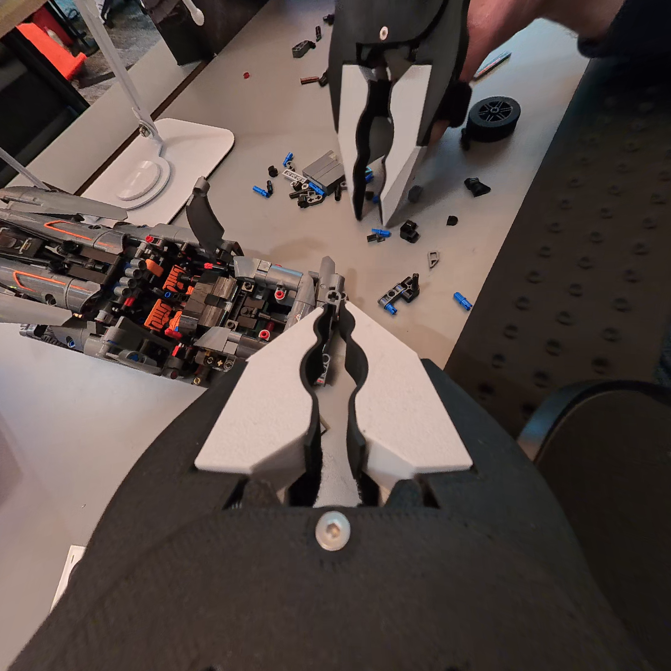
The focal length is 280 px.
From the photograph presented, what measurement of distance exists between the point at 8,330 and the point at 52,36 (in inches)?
162.53

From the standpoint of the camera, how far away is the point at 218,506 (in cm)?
5.6

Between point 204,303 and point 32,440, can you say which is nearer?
point 204,303

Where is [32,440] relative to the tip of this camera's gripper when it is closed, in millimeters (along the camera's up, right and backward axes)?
(-107, -265, -94)

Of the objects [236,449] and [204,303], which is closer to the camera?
[236,449]

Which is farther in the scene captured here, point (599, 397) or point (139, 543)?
point (599, 397)

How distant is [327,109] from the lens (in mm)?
332

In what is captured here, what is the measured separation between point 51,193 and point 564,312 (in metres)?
0.391

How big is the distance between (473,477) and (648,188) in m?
0.258

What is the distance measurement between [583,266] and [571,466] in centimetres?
14.1

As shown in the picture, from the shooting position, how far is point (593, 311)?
0.169 meters

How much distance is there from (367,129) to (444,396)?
22.7cm

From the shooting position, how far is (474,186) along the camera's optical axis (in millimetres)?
239

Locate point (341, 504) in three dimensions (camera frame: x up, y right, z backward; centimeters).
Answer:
(-10.7, 0.4, -17.8)

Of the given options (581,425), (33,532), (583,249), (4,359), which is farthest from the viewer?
(4,359)

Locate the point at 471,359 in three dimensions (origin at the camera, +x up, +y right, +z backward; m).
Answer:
(-0.015, 0.086, -0.177)

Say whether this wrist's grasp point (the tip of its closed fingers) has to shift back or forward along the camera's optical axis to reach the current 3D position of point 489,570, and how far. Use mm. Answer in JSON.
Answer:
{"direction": "back", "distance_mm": 107}

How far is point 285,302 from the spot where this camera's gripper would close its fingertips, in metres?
0.088

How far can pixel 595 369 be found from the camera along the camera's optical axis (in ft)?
0.518

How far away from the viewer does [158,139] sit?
366 mm

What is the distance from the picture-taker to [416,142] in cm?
19.1

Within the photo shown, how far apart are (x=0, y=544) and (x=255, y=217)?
13.39 inches

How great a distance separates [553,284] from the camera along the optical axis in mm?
181

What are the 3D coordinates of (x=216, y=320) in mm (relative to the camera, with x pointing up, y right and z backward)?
(11, -85, -201)

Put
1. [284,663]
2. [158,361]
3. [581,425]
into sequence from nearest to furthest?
[284,663]
[581,425]
[158,361]

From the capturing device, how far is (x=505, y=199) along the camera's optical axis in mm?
235

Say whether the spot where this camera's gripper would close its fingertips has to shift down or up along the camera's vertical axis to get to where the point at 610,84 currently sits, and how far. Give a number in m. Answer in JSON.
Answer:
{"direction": "up", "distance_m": 0.190}
